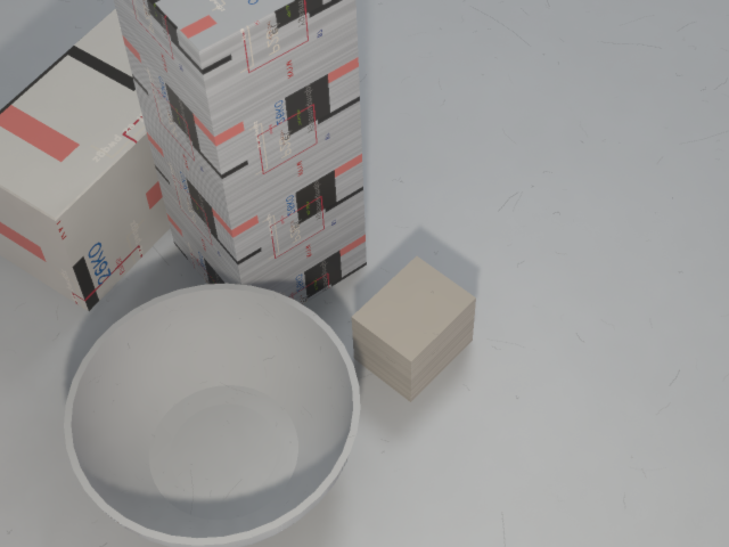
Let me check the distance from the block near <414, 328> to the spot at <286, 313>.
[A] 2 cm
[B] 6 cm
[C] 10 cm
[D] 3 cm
B
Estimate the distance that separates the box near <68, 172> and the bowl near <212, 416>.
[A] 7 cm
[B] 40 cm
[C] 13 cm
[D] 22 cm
C
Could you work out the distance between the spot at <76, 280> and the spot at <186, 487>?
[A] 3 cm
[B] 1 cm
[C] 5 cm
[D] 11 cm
D
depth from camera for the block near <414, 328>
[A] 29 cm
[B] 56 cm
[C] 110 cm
B
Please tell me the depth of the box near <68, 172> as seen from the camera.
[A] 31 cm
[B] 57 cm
B
